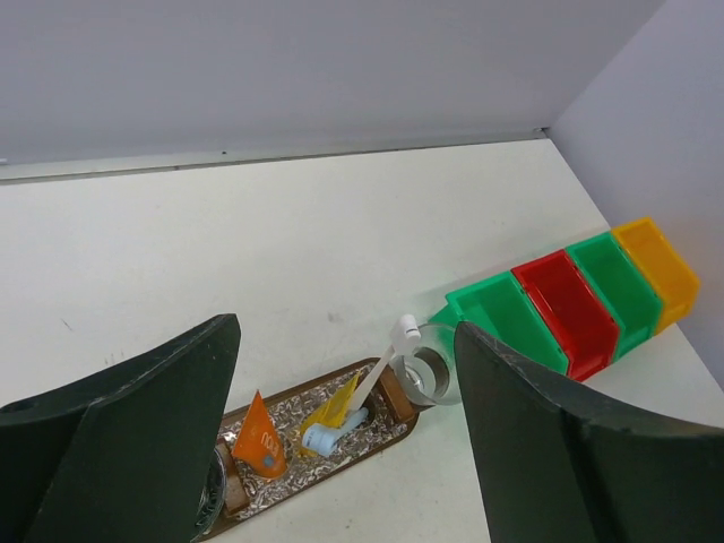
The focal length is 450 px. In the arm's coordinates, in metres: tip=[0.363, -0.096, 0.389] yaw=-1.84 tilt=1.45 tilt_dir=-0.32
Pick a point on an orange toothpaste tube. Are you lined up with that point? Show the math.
Orange toothpaste tube: pixel (260, 447)
Spot straight below the gripper: (256, 445)
Offset right in the image ≈ 0.004 m
Offset up in the image ≈ 0.000 m
Image right, in the arm's axes = (cos(yaw), sin(yaw)) = (cos(-1.84), sin(-1.84)) = (-0.266, -0.964)
Image up, in the arm's axes = (-sin(yaw), cos(yaw)) = (0.964, -0.266)
Move = offset right * image right + offset up * image up = 0.004 * (-0.266, -0.964) + 0.000 * (0.964, -0.266) = (-0.001, -0.004) m
Goal = tip + move = (0.363, -0.096) + (-0.001, -0.004) = (0.362, -0.100) m
Length of the move = sqrt((-0.001)^2 + (-0.004)^2) = 0.004 m
Lined up (within 0.02 m)? 0.004 < 0.02, so yes
